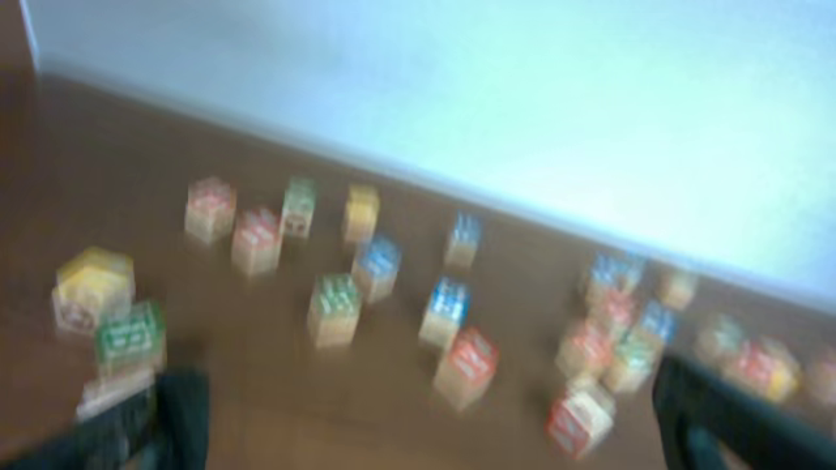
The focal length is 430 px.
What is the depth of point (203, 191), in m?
0.458
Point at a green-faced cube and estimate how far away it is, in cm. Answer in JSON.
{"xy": [335, 300], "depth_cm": 32.7}
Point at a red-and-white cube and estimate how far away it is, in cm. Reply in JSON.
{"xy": [256, 240], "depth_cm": 35.9}
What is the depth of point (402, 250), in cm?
47.5
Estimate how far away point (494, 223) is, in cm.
59.9
